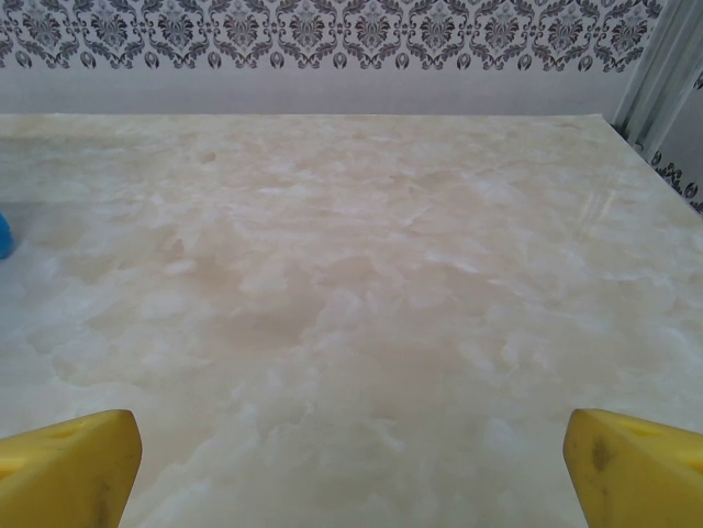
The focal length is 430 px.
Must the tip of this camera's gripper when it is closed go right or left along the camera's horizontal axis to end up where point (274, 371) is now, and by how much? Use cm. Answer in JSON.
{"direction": "left", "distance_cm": 3.9}

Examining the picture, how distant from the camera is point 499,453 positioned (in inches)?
7.30

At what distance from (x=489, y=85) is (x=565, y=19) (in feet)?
0.271

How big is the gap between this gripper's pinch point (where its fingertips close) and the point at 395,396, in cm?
11.5

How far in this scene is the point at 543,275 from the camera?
0.867 ft

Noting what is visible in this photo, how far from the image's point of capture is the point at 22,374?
209mm

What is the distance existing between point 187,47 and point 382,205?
253mm

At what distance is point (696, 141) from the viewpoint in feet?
1.285

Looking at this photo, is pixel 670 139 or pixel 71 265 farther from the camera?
pixel 670 139

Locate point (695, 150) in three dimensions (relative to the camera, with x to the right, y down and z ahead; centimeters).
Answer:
(31.7, -10.9, 39.3)

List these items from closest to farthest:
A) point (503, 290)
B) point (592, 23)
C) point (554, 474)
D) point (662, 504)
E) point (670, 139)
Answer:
point (662, 504), point (554, 474), point (503, 290), point (592, 23), point (670, 139)

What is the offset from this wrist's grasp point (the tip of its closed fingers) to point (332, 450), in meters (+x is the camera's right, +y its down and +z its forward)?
(-0.009, 0.043, 0.092)

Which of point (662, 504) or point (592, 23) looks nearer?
point (662, 504)

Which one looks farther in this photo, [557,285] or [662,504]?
[557,285]

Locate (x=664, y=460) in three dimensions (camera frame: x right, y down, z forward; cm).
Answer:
(5.0, 3.1, 6.9)

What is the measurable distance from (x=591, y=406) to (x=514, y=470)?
0.174 feet

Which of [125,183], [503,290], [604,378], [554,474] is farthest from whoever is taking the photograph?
[125,183]

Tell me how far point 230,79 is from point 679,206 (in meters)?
0.401

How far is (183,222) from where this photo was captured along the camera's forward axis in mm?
296

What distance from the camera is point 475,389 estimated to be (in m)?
0.207

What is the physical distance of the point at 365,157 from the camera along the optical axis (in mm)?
362

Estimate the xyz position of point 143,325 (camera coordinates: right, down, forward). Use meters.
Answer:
(-0.112, 0.030, 0.232)

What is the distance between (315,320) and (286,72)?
28.6cm

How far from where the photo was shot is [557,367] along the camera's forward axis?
217 millimetres

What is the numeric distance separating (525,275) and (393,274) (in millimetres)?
81

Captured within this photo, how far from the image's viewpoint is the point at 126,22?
385 mm

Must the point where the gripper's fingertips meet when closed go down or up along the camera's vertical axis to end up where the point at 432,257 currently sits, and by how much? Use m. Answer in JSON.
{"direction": "up", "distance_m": 0.042}
